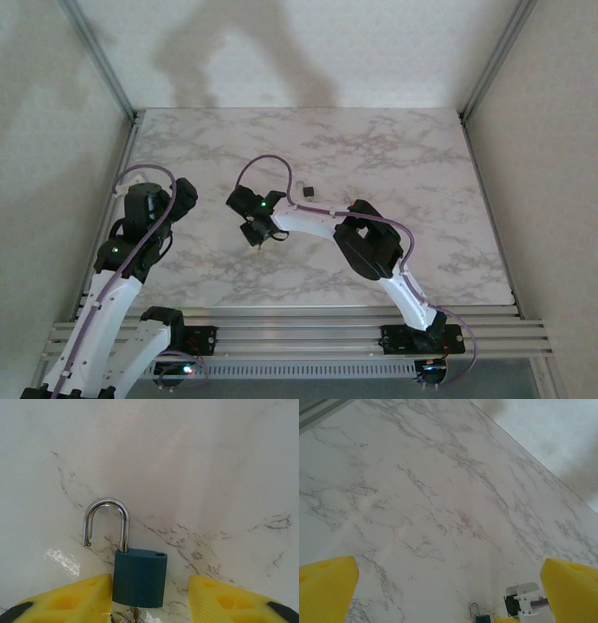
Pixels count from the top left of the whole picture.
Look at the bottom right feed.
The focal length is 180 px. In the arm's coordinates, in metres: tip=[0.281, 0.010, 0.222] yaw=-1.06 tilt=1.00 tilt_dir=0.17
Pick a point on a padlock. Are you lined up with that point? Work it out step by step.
Padlock: at (479, 616)
Going straight down, the gripper lands at: (383, 579)
Error right in the image ≈ 0.164 m
Error up in the image ≈ -0.055 m
Image right, in the arm's axes = (cos(yaw), sin(yaw)) = (cos(-1.06), sin(-1.06)) = (0.489, -0.872)
Image up, in the arm's axes = (-sin(yaw), cos(yaw)) = (0.872, 0.489)
Move = error right * image right + error up * image up = 0.164 * (0.489, -0.872) + (-0.055) * (0.872, 0.489) = (0.032, -0.170) m
Target = tip + move = (0.281, 0.010) + (0.032, -0.170) = (0.313, -0.160) m
Length of the move = sqrt(0.032^2 + (-0.170)^2) = 0.173 m
Lined up (within 0.02 m)? 0.173 >= 0.02, so no
